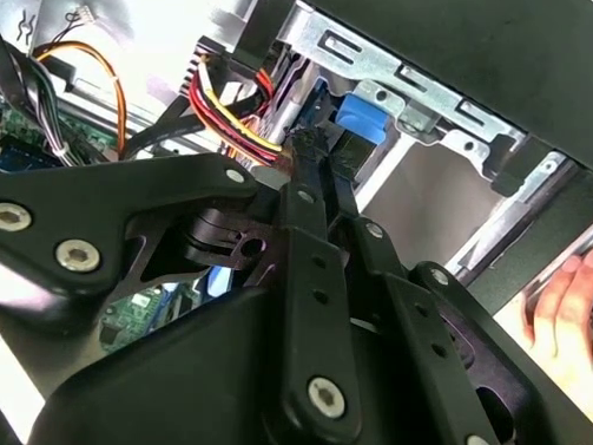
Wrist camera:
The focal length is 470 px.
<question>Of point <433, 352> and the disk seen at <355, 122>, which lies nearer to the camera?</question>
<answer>point <433, 352></answer>
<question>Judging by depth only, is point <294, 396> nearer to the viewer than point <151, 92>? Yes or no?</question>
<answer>yes</answer>
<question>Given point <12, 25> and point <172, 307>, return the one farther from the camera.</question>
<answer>point <172, 307></answer>
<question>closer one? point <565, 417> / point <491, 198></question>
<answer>point <565, 417></answer>
